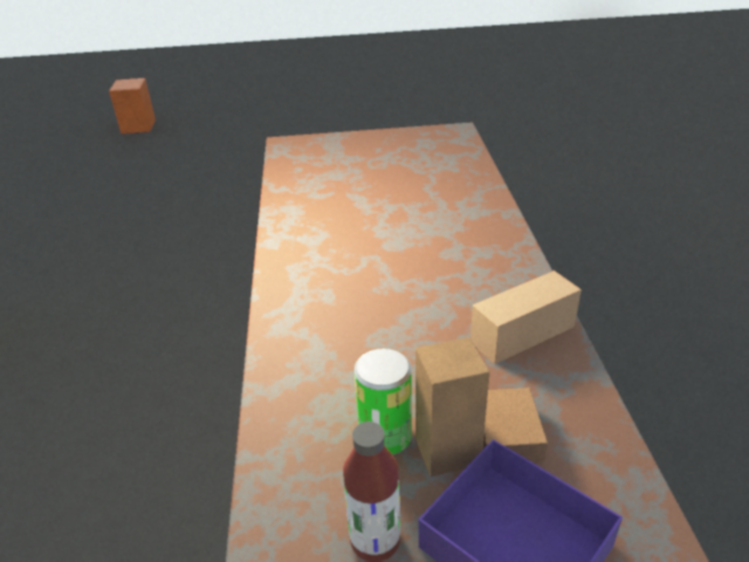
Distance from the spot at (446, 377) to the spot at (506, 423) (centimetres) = 15.0
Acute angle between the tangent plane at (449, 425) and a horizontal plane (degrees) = 90
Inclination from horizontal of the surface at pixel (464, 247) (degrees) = 0
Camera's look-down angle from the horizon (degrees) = 36
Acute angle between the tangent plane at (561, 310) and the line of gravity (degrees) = 0
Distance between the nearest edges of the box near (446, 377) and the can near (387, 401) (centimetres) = 0.5
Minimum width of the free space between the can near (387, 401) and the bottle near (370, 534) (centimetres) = 8.1
